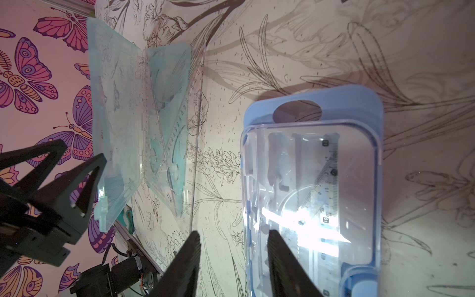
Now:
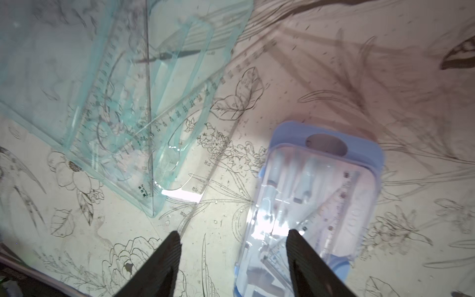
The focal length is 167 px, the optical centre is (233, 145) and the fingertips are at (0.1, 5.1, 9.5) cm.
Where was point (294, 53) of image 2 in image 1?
[217, 66]
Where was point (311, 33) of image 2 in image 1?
[223, 44]
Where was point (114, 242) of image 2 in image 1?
[167, 235]
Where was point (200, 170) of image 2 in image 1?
[188, 176]
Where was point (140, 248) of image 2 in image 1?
[177, 239]
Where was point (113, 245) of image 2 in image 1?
[167, 236]
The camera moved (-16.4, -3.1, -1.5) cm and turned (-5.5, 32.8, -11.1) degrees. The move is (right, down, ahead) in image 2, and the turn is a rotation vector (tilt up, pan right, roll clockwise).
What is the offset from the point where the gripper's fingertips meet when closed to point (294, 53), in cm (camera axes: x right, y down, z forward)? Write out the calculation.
Match in image 1: (217, 66)
Lens distortion: small
With the camera's turn undone = (217, 66) rotated by (5.5, -32.8, 11.1) degrees = (122, 10)
Disparity in x = 122 - 294 = -172 px
Pixels from centre = 122 - 233 = -111 px
Depth = (focal length · move right - pixels from centre · move ahead) / disparity = (167 · (-16.4) - (-111) · (-1.5)) / (-172) = (-2738.8 - 166.5) / (-172) = -2905.3 / (-172) = 16.9 cm
Right of the camera ≈ 6.2 cm
Down from the camera ≈ -8.7 cm
Offset = (right, down, depth) - fingertips = (6.2, -8.7, 16.9) - (0.1, 5.1, 9.5) = (6.1, -13.8, 7.4) cm
Would the fingertips close on that exact spot? no
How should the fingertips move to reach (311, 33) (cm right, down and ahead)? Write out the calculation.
Match in image 1: (223, 44)
Lens distortion: small
With the camera's turn undone = (223, 44) rotated by (5.5, -32.8, 11.1) degrees = (137, -14)
Disparity in x = 137 - 311 = -174 px
Pixels from centre = 137 - 233 = -96 px
Depth = (focal length · move right - pixels from centre · move ahead) / disparity = (167 · (-16.4) - (-96) · (-1.5)) / (-174) = (-2738.8 - 144) / (-174) = -2882.8 / (-174) = 16.6 cm
Right of the camera ≈ 7.8 cm
Down from the camera ≈ -10.4 cm
Offset = (right, down, depth) - fingertips = (7.8, -10.4, 16.6) - (0.1, 5.1, 9.5) = (7.7, -15.5, 7.1) cm
Would the fingertips close on that exact spot? no
